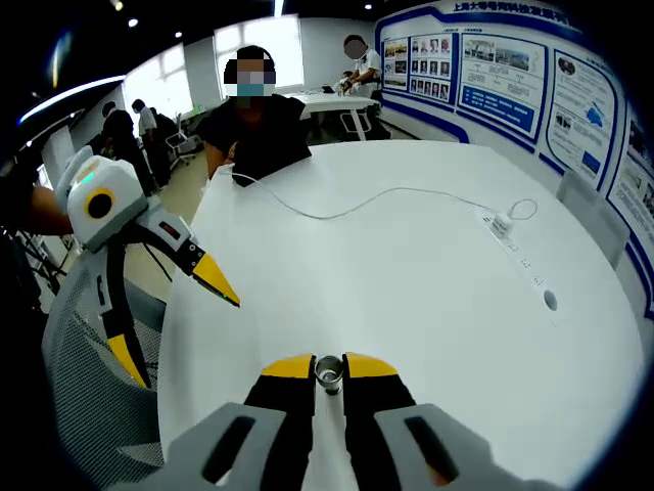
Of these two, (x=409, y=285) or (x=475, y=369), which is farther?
(x=409, y=285)

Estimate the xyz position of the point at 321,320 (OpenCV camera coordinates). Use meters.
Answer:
(-0.011, 0.077, 0.238)

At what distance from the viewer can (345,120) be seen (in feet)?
6.574

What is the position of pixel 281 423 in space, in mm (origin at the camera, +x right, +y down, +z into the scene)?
(-14, 49, 47)

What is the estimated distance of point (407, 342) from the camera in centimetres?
21.2

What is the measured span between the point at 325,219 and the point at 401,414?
13.16 inches

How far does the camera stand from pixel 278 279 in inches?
11.05

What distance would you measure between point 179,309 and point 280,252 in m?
0.180

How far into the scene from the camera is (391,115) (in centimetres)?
350.3

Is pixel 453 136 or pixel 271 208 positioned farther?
pixel 453 136

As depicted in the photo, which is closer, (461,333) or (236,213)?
(461,333)

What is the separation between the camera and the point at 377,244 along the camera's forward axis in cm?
31.7

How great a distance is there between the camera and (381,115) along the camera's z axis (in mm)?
3888

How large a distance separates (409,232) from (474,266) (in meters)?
0.121

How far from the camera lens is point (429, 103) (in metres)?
2.355

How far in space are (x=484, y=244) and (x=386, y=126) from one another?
430.4 cm

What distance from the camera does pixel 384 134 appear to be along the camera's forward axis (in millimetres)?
2374
